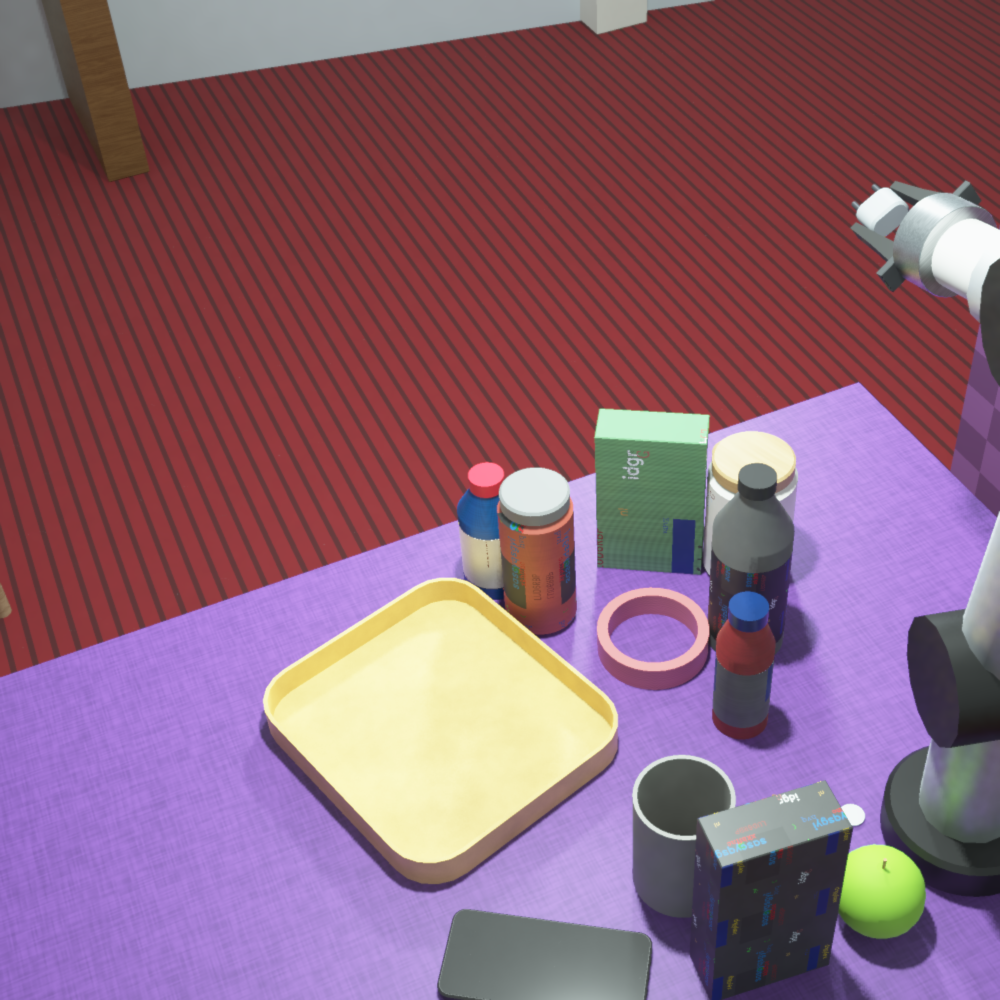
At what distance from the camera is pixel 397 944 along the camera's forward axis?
1.074 meters

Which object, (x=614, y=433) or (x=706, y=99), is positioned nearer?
(x=614, y=433)

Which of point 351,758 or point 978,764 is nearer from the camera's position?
point 978,764

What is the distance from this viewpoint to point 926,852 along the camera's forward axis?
3.491ft

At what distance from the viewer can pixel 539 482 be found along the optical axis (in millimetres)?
1209

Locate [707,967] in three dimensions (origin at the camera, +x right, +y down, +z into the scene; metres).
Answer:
(0.141, 0.319, 1.010)

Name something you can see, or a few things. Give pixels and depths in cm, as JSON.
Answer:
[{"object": "tray", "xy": [441, 727], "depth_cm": 121.2}]

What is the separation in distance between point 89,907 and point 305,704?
23.5cm

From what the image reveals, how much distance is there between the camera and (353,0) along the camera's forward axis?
12.341 feet

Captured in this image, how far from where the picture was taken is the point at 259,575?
2487 mm

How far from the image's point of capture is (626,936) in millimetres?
1058

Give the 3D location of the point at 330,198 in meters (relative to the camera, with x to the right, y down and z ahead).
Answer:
(-0.383, -0.681, 3.348)

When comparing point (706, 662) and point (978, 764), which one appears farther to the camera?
point (706, 662)

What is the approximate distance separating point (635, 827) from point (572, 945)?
98 mm

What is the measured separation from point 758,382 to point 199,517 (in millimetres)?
1059

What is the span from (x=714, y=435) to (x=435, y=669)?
39.4 centimetres

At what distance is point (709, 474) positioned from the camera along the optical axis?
4.122 ft

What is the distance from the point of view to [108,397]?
2864 millimetres
